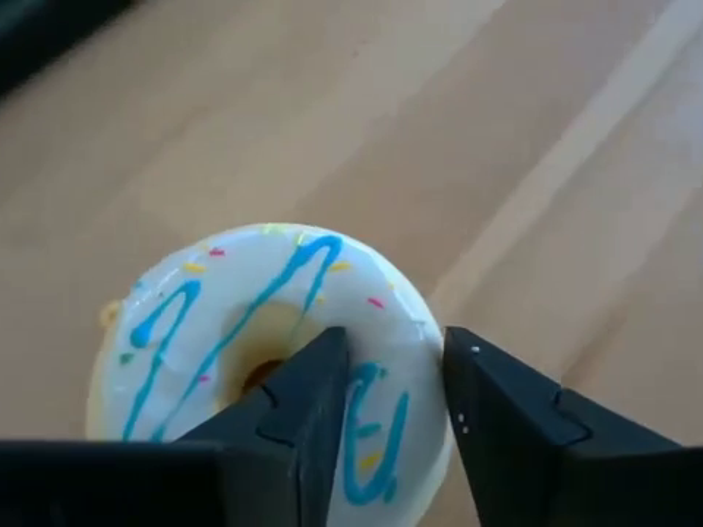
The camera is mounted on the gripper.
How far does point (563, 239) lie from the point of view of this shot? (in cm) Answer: About 14 cm.
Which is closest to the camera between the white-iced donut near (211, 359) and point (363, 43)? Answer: The white-iced donut near (211, 359).
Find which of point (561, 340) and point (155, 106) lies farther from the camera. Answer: Point (155, 106).
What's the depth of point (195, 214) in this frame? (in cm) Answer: About 14 cm.
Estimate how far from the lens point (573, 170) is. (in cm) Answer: About 15 cm.
